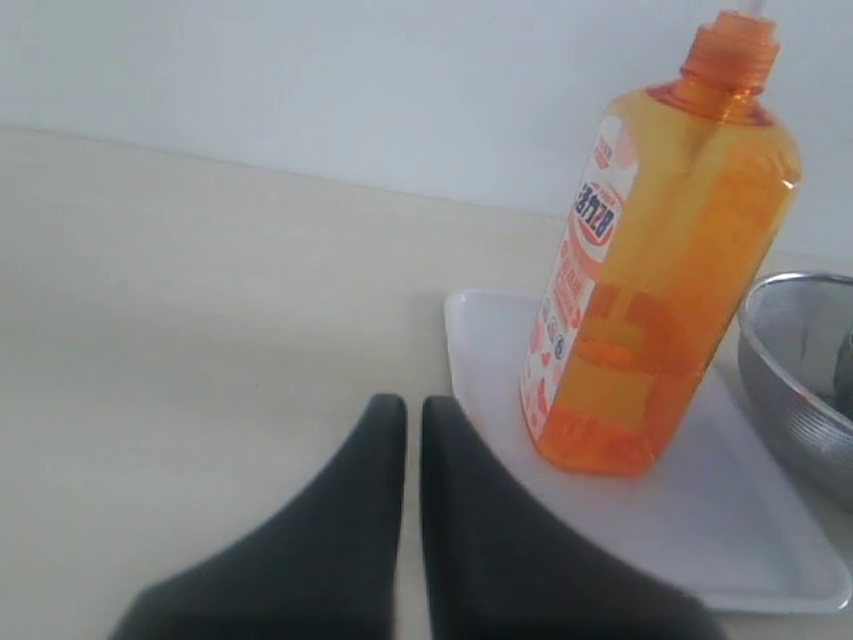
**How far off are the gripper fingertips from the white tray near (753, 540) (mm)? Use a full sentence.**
Measured from the fingertips, the white tray near (753, 540) is 303mm away.

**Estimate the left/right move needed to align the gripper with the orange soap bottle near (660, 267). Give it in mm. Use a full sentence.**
To line the gripper up with the orange soap bottle near (660, 267), it needs to move 104mm to the right.

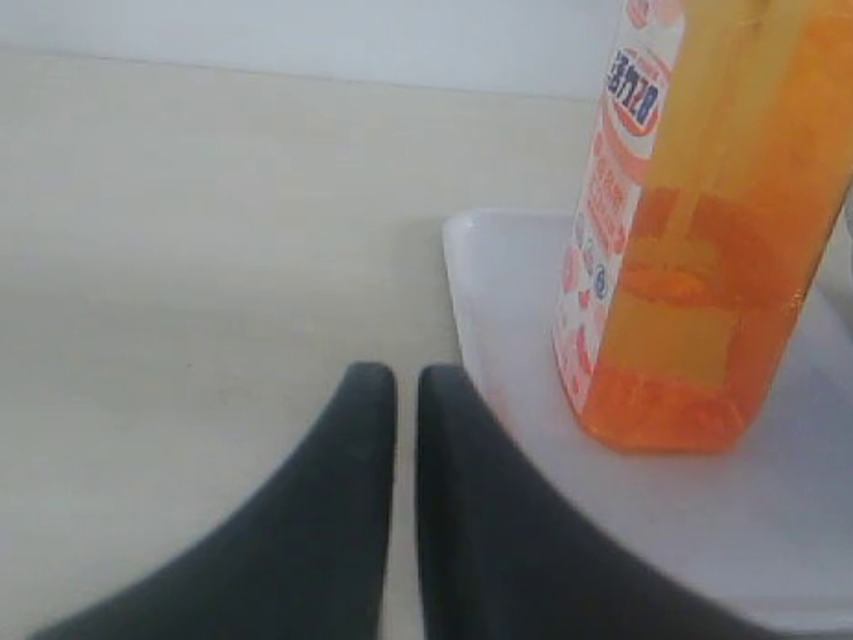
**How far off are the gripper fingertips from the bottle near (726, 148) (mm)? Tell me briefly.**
Measured from the fingertips, the bottle near (726, 148) is 203mm away.

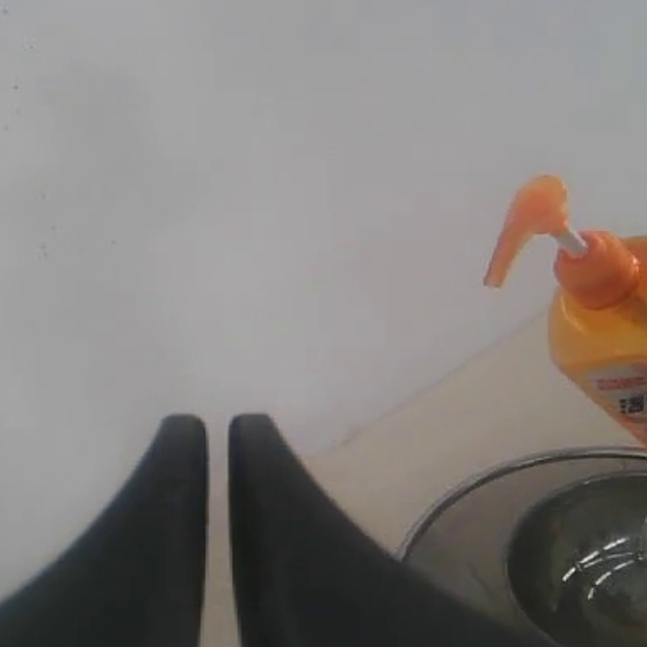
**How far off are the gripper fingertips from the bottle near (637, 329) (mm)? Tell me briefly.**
Measured from the fingertips, the bottle near (637, 329) is 370mm away.

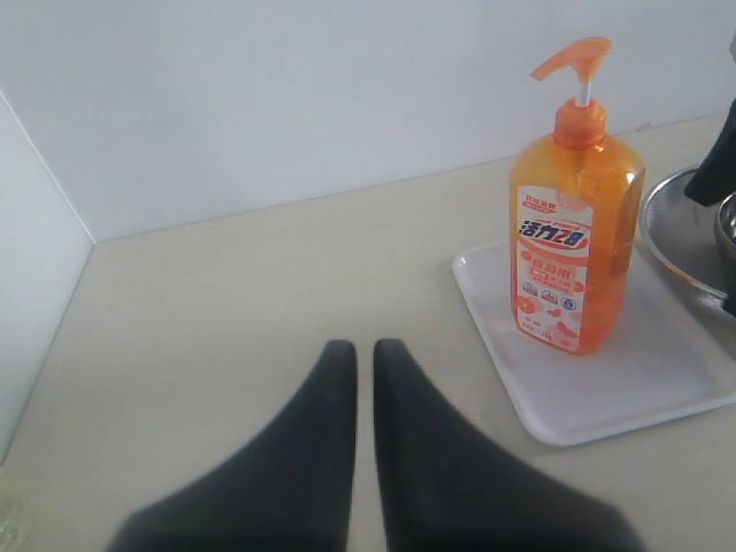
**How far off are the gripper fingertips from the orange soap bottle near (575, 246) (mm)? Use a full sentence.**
Measured from the fingertips, the orange soap bottle near (575, 246) is 370mm away.

